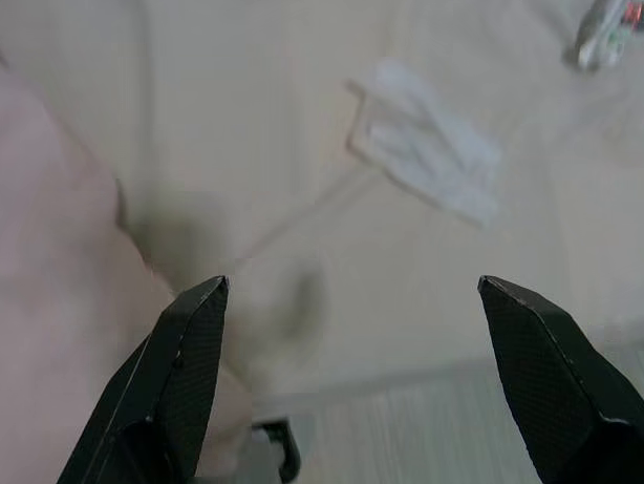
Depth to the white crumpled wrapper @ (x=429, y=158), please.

Approx. 28.1 cm.

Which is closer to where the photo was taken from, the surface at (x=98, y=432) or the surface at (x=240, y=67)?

The surface at (x=98, y=432).

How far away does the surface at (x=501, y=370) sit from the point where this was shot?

Approx. 9.9 cm.

